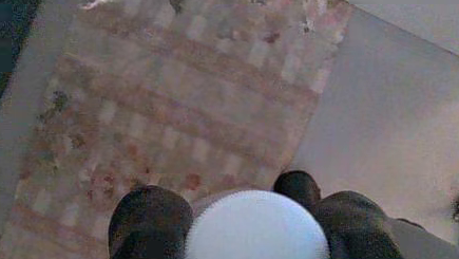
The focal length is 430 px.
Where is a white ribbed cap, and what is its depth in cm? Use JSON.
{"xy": [257, 248], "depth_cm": 8.0}
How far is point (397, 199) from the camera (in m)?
0.64
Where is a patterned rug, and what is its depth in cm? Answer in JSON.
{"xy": [189, 78], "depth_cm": 64.7}
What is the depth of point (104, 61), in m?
0.66
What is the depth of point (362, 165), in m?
0.64
